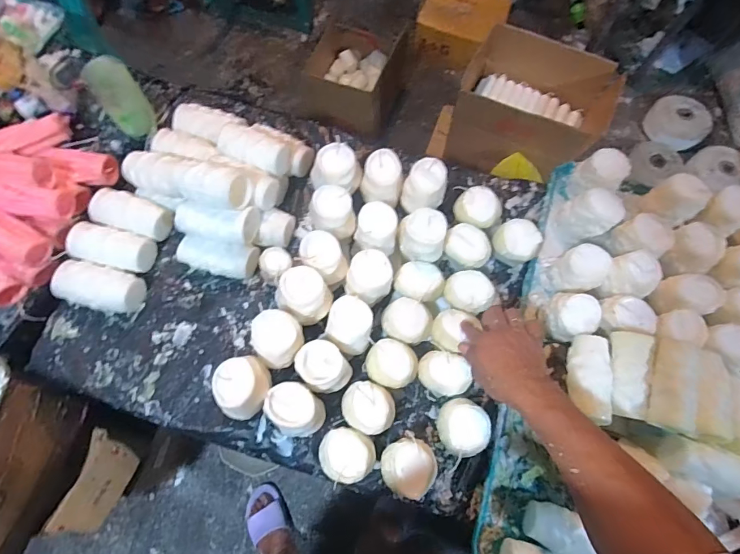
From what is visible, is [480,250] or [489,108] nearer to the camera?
[480,250]

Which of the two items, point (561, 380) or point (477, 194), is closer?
point (561, 380)

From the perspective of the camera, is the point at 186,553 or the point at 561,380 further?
the point at 186,553

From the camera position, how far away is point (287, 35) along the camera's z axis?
179.7 cm

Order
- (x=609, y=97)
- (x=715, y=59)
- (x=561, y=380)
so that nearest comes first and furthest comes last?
(x=561, y=380) < (x=609, y=97) < (x=715, y=59)

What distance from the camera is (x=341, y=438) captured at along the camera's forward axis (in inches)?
22.86

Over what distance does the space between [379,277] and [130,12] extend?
1.861 meters

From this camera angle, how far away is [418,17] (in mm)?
1645

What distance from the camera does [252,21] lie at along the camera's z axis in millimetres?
1810

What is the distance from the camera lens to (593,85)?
46.28 inches

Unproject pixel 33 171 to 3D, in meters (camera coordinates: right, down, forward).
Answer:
(-0.527, -0.165, 0.665)

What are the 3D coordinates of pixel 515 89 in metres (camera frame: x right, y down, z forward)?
(0.428, -0.553, 1.256)

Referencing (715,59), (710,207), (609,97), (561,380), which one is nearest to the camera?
(561,380)

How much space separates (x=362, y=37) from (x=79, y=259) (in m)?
1.263

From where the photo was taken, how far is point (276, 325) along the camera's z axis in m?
0.597

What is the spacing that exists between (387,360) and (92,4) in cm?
196.8

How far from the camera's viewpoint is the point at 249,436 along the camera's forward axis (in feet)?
2.078

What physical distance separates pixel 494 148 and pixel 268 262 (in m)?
0.795

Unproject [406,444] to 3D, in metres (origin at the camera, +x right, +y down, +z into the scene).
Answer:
(0.049, 0.226, 0.574)

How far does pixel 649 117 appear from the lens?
63.61 inches

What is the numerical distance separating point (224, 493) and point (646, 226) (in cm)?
121.8

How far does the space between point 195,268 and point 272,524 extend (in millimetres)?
811

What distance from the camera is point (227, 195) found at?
63.9cm
